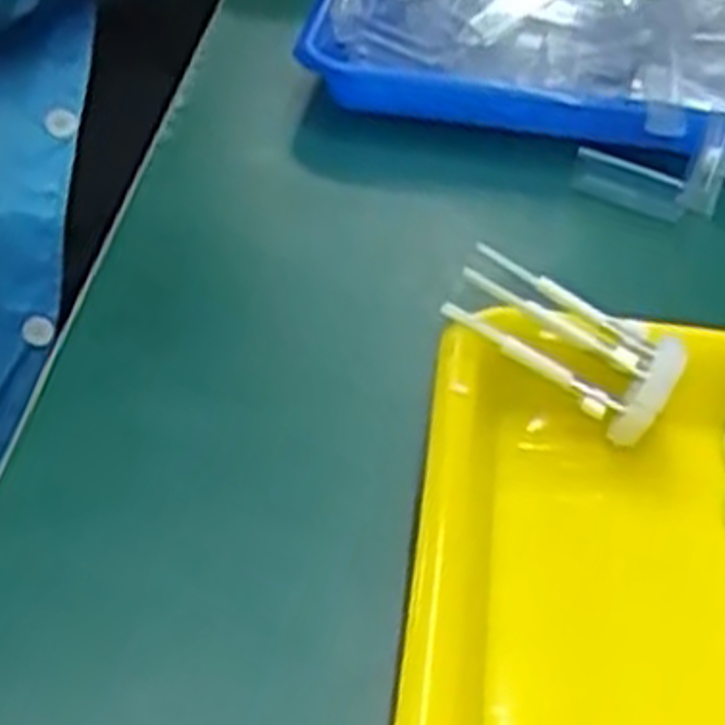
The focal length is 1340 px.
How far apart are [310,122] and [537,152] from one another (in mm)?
114

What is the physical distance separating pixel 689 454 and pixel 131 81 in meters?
0.759

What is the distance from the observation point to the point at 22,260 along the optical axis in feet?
3.126

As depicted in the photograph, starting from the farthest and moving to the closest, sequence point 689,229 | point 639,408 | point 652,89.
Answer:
point 652,89, point 689,229, point 639,408

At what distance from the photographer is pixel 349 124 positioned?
679mm

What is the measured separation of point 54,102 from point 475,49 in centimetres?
35.9

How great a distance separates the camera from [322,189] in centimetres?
63.6

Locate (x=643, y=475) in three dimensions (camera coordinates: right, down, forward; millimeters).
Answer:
(90, 36, 424)

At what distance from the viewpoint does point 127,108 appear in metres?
1.101

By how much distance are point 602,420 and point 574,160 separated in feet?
0.803

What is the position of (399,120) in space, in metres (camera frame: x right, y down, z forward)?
(0.020, -0.119, 0.685)

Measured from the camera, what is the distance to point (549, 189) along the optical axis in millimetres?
637

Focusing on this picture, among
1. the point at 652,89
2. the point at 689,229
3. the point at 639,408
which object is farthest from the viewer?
the point at 652,89

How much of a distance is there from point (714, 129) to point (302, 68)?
202mm

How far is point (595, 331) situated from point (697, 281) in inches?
8.41

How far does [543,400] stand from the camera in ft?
1.404

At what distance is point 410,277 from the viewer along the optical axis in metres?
0.561

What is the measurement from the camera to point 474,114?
68.6cm

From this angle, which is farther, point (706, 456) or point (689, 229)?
point (689, 229)

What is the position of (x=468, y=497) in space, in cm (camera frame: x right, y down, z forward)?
(3.1, 3.9, 39.0)

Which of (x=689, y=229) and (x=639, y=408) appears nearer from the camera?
(x=639, y=408)

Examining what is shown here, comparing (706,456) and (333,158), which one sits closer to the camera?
(706,456)

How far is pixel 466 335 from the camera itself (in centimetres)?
43.0
